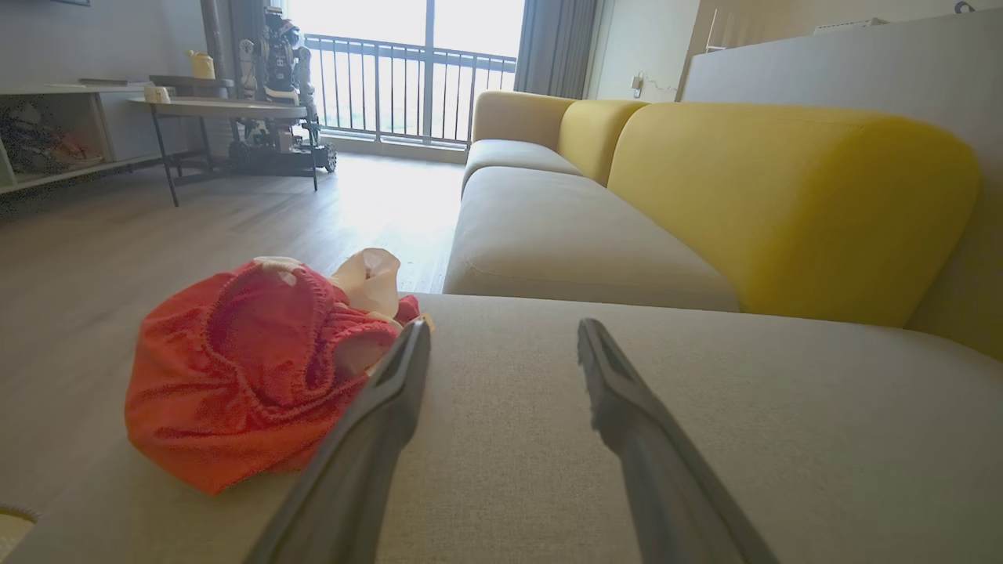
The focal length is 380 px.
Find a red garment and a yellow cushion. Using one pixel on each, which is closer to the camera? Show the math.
Red garment: at (245, 385), depth ≈ 23.1 cm
Yellow cushion: at (816, 197), depth ≈ 65.7 cm
Compare the depths: 23.1 < 65.7
Closer to the camera: red garment
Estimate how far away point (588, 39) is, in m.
3.344
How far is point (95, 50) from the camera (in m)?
1.980
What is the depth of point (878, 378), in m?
0.412
